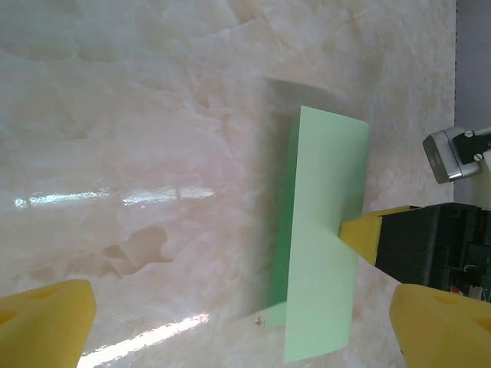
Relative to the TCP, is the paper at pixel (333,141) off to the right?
yep
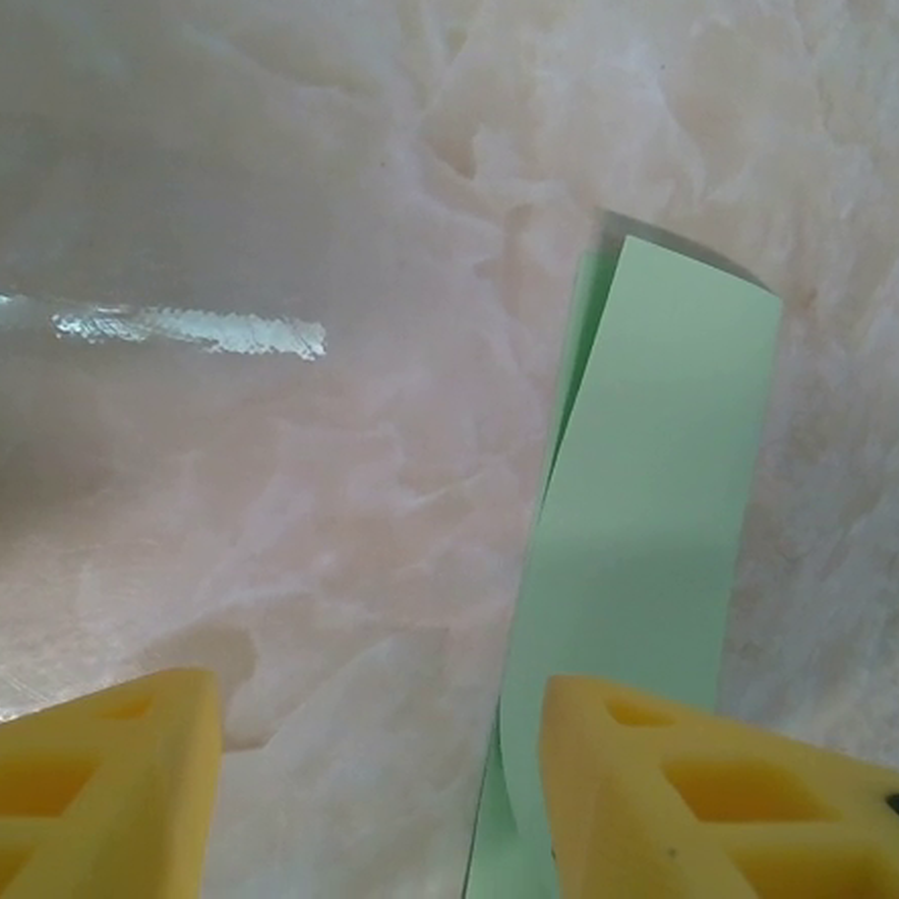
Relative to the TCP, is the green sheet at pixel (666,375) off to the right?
yep
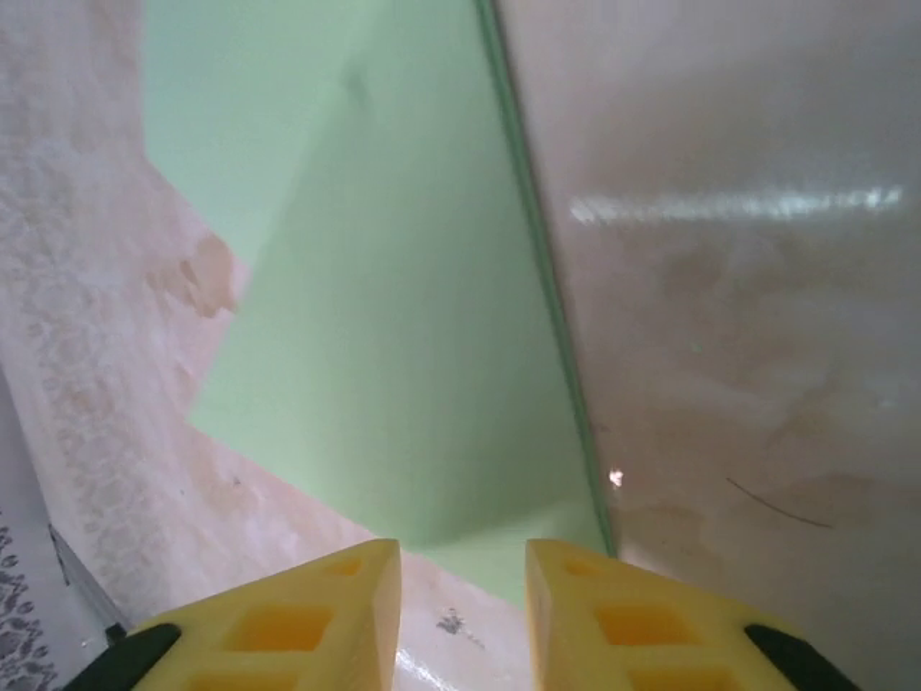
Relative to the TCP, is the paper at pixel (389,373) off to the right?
nope
